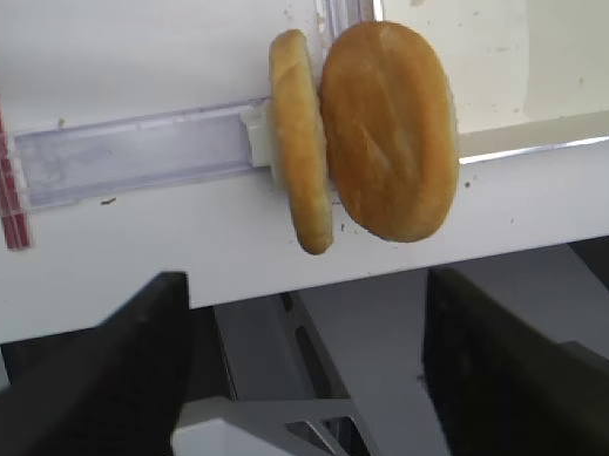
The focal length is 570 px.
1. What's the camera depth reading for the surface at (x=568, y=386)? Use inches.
Roughly 3.0 in.
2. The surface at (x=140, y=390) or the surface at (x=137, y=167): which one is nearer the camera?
The surface at (x=140, y=390).
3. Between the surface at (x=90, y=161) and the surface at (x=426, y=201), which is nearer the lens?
The surface at (x=426, y=201).
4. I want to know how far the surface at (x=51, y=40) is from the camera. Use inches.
Roughly 10.3 in.
